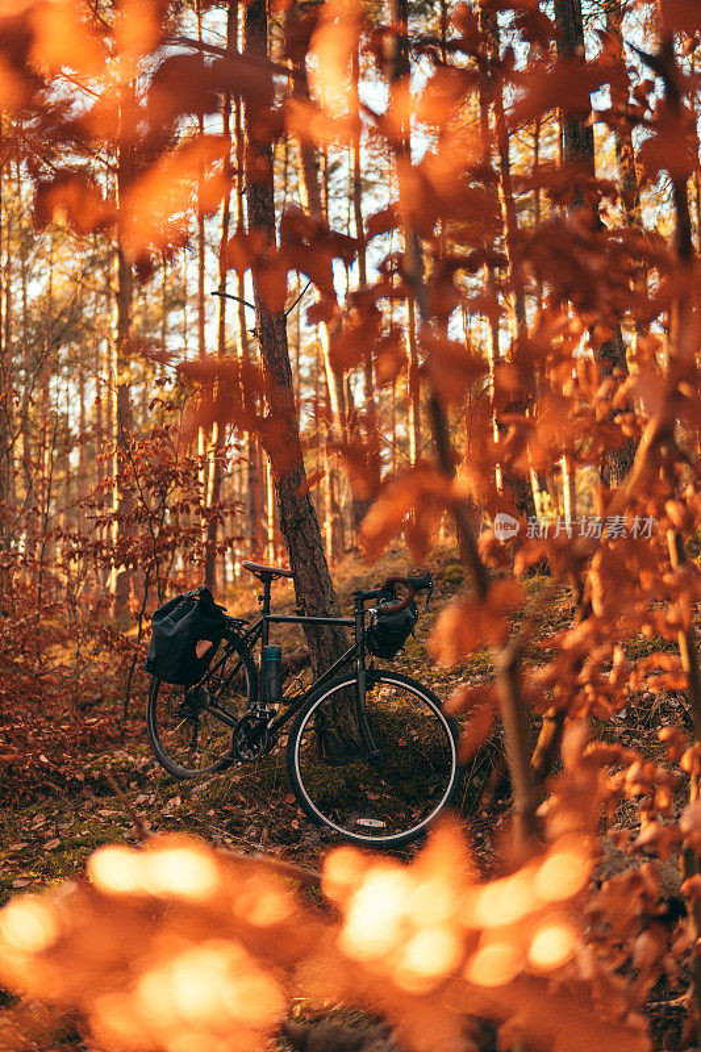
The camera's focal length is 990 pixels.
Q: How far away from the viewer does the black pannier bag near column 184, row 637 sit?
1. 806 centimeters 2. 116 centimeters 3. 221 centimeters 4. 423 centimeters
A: 4.
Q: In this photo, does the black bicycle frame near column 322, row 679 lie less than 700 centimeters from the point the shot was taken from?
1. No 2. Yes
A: 2.
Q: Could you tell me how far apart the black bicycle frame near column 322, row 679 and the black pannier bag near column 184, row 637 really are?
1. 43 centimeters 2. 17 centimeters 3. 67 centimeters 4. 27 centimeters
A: 3.
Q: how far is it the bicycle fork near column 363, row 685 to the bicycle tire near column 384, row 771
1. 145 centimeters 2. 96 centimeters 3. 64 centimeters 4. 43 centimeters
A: 4.
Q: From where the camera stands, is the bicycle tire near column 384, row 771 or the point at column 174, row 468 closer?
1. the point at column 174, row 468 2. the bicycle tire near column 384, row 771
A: 2.
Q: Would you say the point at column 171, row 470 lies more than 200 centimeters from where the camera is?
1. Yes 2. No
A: 1.
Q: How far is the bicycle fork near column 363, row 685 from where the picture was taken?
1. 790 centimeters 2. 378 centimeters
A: 2.
